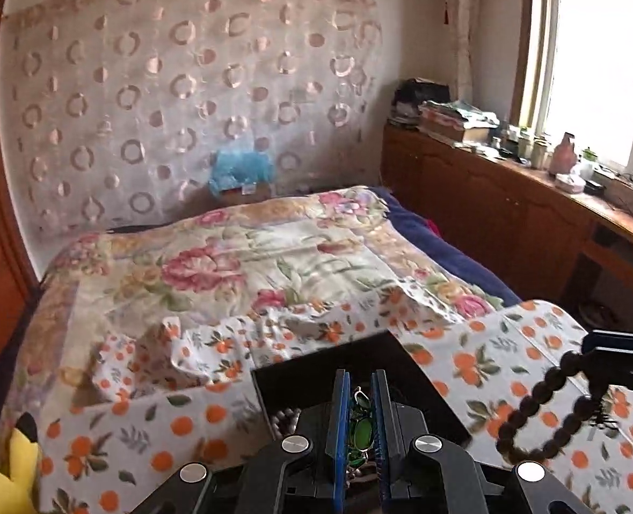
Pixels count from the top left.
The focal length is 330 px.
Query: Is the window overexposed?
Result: Yes, the window is washed out to bright white.
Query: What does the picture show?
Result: A gripper is held over an open black box with jewelry in it, in a bedroom with a flowered bed and a cluttered wooden cabinet by the window.
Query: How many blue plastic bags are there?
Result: Just one.
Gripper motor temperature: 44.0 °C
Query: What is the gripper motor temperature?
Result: The gripper motor temperature is 44.0 °C.
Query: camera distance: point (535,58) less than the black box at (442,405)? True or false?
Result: False
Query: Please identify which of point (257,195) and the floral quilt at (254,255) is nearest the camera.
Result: From the camera's viewpoint, the closer of point (257,195) and the floral quilt at (254,255) is the floral quilt at (254,255).
